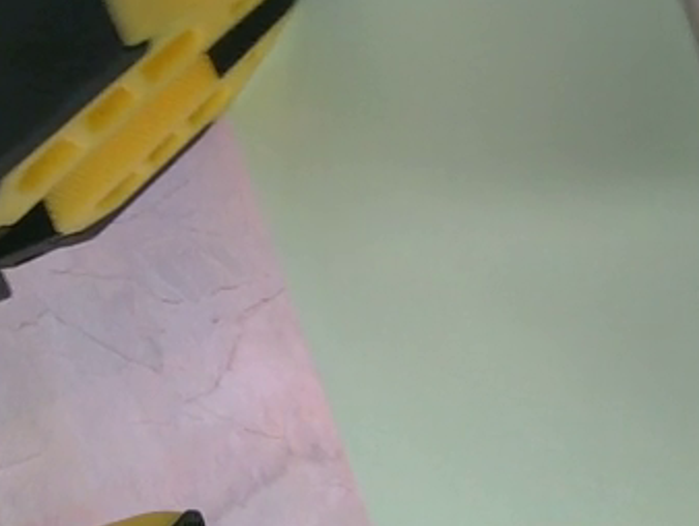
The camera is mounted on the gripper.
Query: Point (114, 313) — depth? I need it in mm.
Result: 241 mm.
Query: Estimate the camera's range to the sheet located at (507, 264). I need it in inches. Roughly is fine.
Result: 5 in.
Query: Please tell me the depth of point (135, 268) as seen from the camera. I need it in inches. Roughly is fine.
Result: 9 in.
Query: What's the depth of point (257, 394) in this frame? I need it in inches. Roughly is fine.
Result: 8 in.
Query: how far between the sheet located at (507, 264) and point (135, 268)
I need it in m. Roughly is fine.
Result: 0.12 m.
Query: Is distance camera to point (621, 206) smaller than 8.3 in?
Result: Yes.
